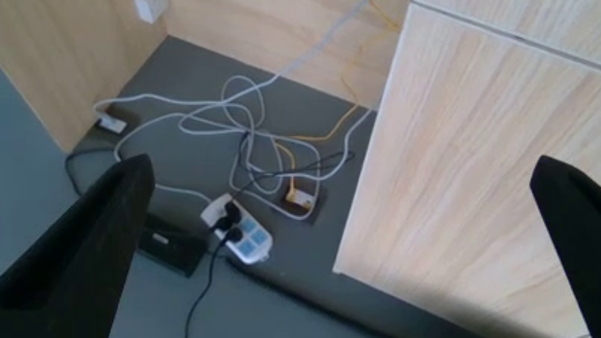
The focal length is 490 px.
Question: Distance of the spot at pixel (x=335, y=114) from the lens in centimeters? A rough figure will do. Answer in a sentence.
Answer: The depth is 125 centimeters.

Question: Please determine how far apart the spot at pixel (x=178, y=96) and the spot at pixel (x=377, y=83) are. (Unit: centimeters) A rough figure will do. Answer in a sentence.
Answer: They're about 50 centimeters apart.

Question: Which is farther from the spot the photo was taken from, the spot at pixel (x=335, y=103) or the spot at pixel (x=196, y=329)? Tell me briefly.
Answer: Farther: the spot at pixel (x=335, y=103)

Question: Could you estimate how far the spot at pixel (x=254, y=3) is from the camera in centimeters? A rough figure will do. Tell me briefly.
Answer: Somewhere near 115 centimeters.

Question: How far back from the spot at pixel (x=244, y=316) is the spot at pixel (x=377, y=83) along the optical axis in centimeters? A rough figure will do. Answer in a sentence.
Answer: The spot at pixel (x=377, y=83) is farther by 15 centimeters.

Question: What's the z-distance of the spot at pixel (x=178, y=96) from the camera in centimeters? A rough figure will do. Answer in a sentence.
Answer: I'd say 127 centimeters.

